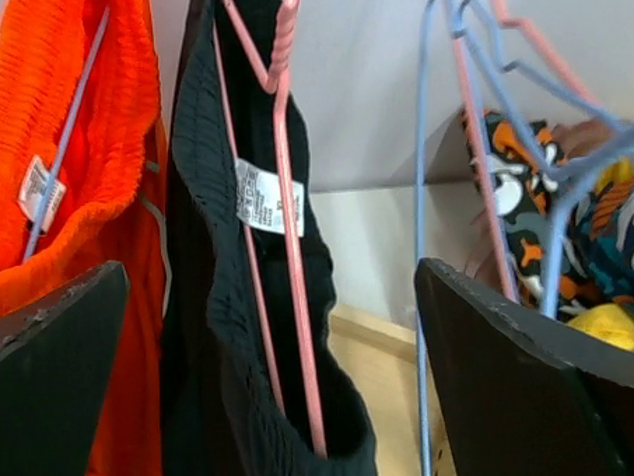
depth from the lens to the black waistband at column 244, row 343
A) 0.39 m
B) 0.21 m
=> B
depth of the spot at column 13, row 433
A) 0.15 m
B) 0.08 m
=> B
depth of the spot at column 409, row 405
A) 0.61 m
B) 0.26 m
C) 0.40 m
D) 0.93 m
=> A
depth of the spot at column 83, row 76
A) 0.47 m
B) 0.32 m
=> B
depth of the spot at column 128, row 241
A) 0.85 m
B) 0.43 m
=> B
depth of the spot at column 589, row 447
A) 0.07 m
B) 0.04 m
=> A
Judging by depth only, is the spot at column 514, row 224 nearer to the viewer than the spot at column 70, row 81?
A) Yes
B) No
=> B
